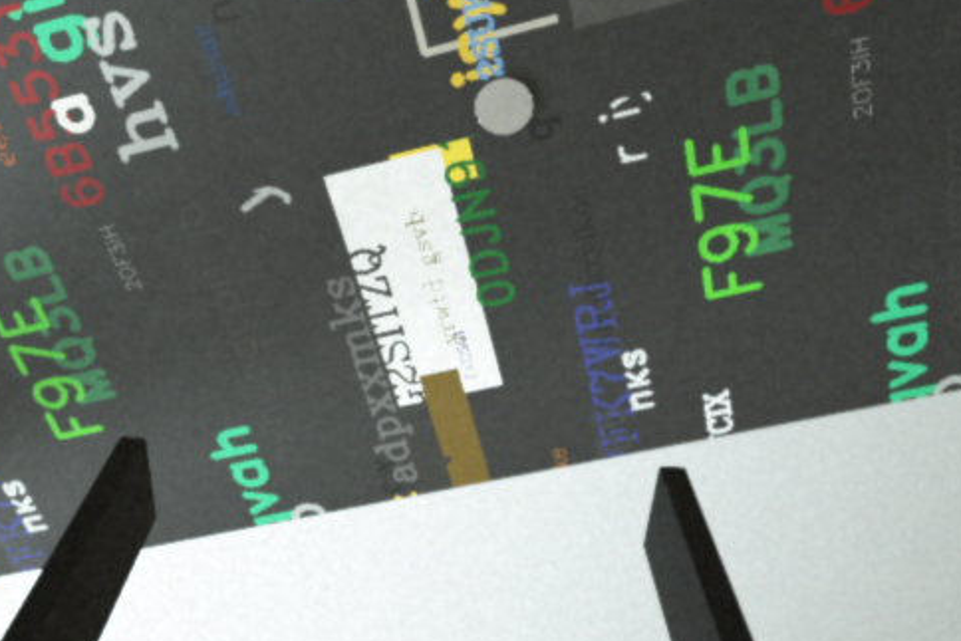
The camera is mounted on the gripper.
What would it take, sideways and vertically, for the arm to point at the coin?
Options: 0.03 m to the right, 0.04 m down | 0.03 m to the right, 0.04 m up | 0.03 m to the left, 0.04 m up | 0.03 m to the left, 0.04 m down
0.03 m to the right, 0.04 m up
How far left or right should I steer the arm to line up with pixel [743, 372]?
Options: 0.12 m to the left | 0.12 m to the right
0.12 m to the right
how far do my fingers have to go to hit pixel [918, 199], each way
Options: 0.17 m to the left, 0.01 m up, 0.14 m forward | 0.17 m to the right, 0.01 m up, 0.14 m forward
0.17 m to the right, 0.01 m up, 0.14 m forward
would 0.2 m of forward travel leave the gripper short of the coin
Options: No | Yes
No
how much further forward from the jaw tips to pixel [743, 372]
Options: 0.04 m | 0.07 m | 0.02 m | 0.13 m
0.13 m
